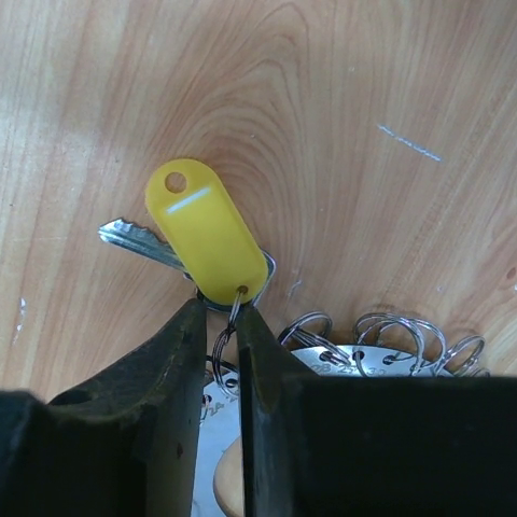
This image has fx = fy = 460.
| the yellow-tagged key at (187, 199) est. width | 0.8 inches. |
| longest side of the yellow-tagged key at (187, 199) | 1.9 inches. |
